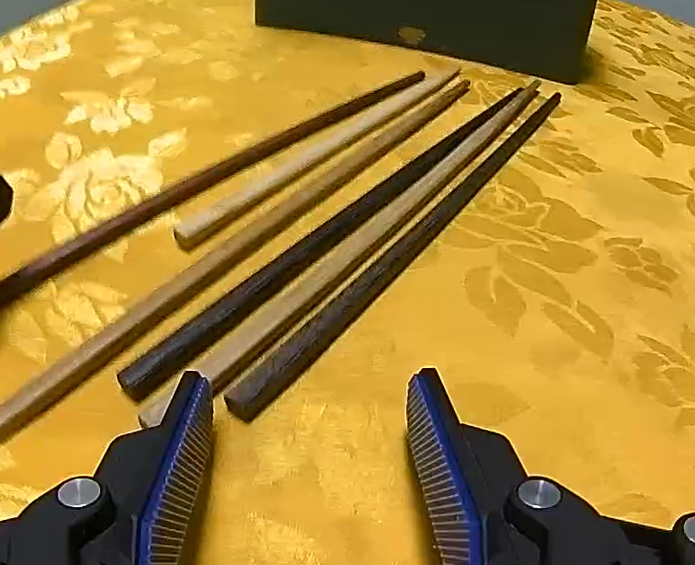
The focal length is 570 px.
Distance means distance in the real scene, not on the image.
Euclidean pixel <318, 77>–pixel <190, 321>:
179 millimeters
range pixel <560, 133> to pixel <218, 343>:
199 millimeters
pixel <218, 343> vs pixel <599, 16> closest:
pixel <218, 343>
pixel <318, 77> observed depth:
282 millimeters
